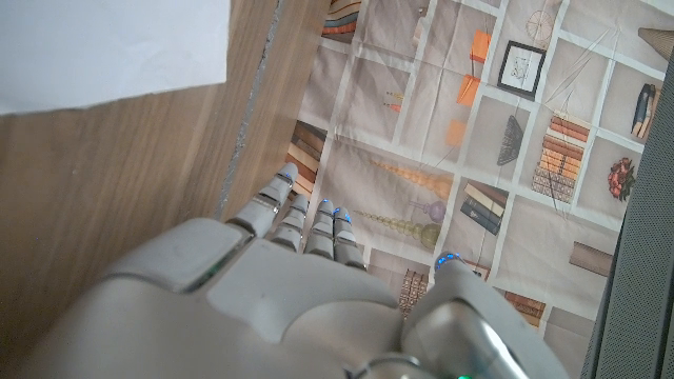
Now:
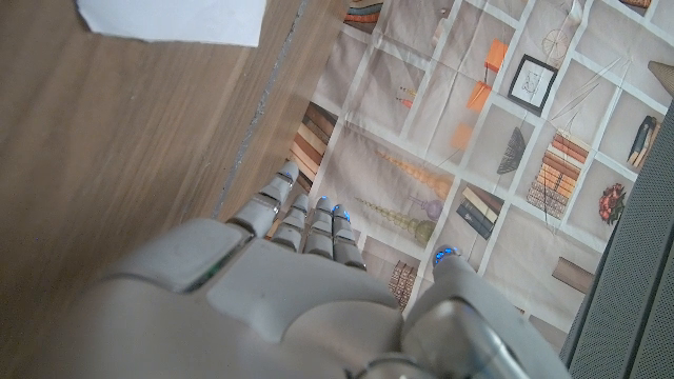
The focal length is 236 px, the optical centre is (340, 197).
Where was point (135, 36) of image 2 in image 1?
[63, 106]
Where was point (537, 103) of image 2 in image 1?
[529, 88]
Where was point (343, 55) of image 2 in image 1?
[325, 68]
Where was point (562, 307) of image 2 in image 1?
[585, 294]
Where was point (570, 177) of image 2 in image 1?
[574, 158]
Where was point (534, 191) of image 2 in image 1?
[538, 177]
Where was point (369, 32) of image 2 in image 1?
[348, 42]
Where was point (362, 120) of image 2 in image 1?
[352, 131]
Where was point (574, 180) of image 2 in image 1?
[578, 160]
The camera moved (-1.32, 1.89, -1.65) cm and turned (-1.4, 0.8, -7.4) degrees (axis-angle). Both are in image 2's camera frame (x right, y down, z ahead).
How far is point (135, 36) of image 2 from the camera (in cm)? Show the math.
Match in image 1: (63, 106)
Lens distortion: small, but non-square pixels can throw off triangulation
Depth by eye ≈ 11.2 cm
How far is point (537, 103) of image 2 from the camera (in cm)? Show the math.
Match in image 1: (529, 88)
Lens distortion: small, but non-square pixels can throw off triangulation
Depth by eye ≈ 57.4 cm
